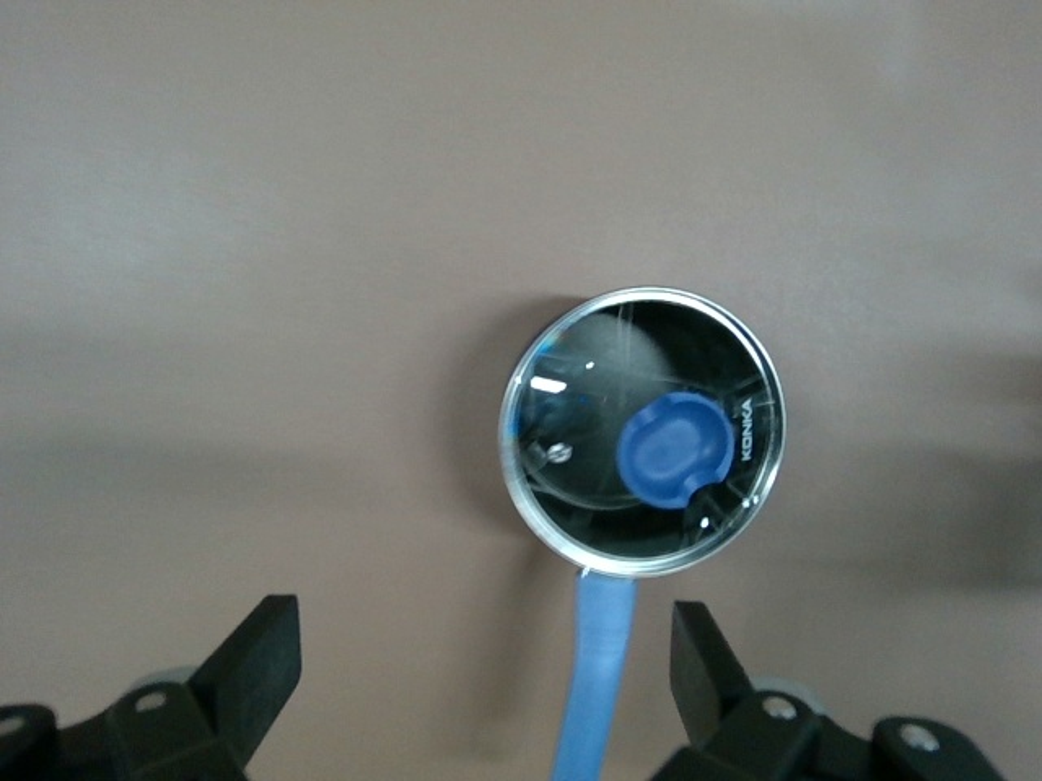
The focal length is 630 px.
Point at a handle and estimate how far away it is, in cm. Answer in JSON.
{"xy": [595, 685], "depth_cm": 38.1}
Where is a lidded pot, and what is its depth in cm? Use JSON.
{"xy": [643, 430], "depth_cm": 33.4}
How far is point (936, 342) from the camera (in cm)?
47.5
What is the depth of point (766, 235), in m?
0.451
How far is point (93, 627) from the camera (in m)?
0.434
